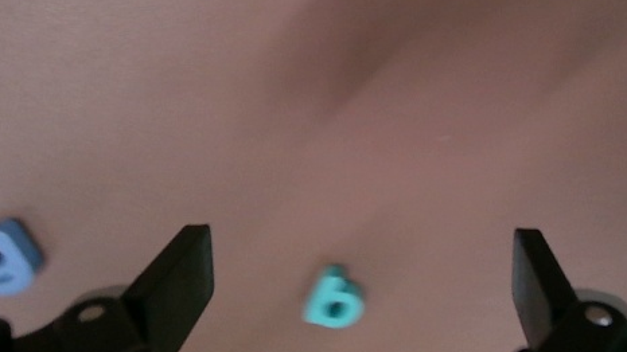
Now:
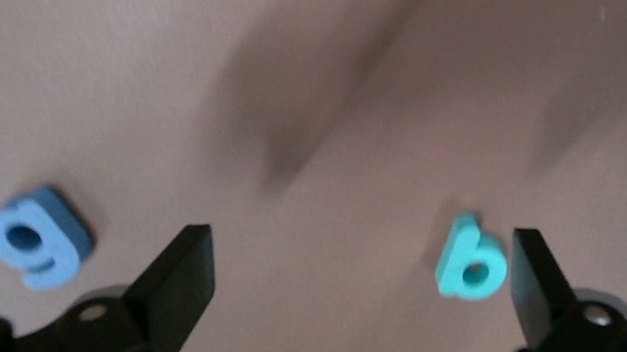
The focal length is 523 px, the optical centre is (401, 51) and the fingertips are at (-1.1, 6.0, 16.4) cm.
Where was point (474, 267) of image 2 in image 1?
[335, 304]
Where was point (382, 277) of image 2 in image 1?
[263, 304]
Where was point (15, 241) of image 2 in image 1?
out of view
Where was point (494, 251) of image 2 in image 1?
[353, 294]
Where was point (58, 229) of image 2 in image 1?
[17, 250]
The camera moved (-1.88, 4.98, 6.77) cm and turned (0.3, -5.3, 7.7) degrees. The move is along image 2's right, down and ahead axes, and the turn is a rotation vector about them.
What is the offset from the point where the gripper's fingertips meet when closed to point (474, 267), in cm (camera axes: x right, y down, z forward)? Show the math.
In image 1: (335, 304)
Lens distortion: small
With the camera's turn undone = (335, 304) rotated by (-0.3, 5.3, -7.7) degrees = (418, 310)
Disparity in x = 418 - 474 = -56 px
Pixels from centre = 418 - 401 = 17 px
Depth = (focal length × move right - pixels from centre × move ahead) / disparity = (523 × (-1.88) - 17 × 6.77) / (-56) = (-983.24 - 115.09) / (-56) = -1098.33 / (-56) = 19.6 cm
Right of the camera = (x - centre x) × depth / focal length = (474 - 401) × 19.6 / 523 = 2.7 cm
Down from the camera = (y - centre y) × depth / focal length = (267 - 51) × 19.6 / 523 = 8.1 cm
Offset = (right, down, depth) - fingertips = (2.7, 8.1, 19.6) - (-1.1, 6.0, 16.4) = (3.8, 2.1, 3.2) cm
Between the fingers? no
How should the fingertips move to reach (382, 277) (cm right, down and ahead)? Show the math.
In image 1: (263, 304)
Lens distortion: small
With the camera's turn undone = (263, 304) rotated by (-0.3, 5.3, -7.7) degrees = (348, 316)
Disparity in y = 316 - 277 = 39 px
Pixels from centre = 316 - 51 = 265 px
Depth = (focal length × move down - pixels from centre × move ahead) / disparity = (523 × 4.98 - 265 × 6.77) / 39 = (2604.54 - 1794.05) / 39 = 810.49 / 39 = 20.8 cm
Right of the camera = (x - centre x) × depth / focal length = (382 - 401) × 20.8 / 523 = -0.8 cm
Down from the camera = (y - centre y) × depth / focal length = (277 - 51) × 20.8 / 523 = 9.0 cm
Offset = (right, down, depth) - fingertips = (-0.8, 9.0, 20.8) - (-1.1, 6.0, 16.4) = (0.3, 3.0, 4.4) cm
Between the fingers? no
